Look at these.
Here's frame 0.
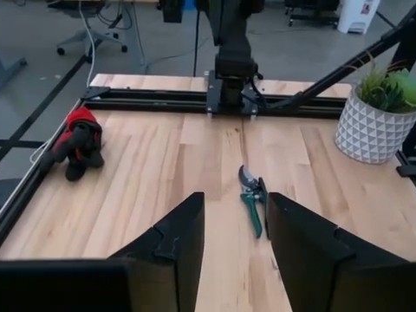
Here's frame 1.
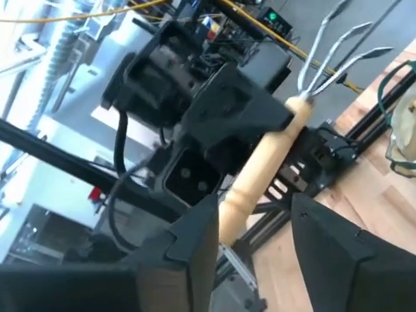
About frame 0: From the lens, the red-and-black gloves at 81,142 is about 53.8 cm away.
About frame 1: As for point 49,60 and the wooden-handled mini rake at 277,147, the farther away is point 49,60.
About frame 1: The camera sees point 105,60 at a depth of 524.9 cm.
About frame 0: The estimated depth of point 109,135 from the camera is 63.7 cm.
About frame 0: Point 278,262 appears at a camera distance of 9.2 cm.
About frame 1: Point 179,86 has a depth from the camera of 20.9 cm.
